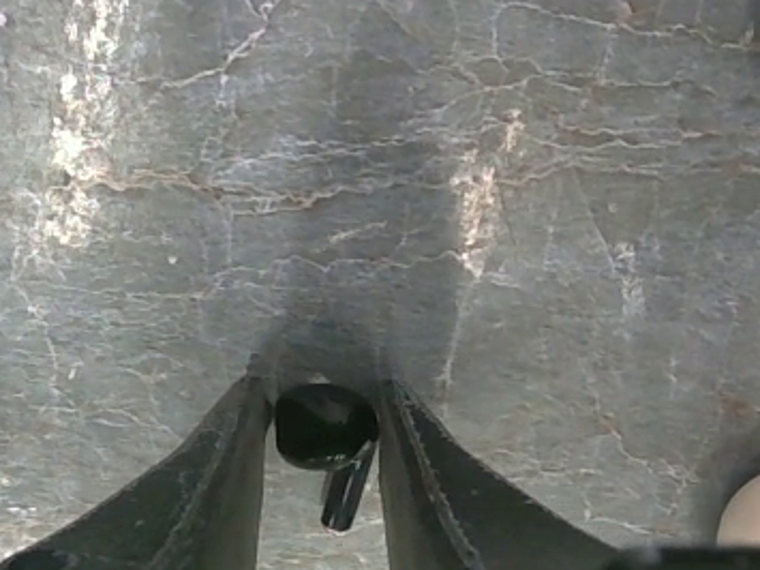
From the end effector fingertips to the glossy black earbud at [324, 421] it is 4 millimeters.
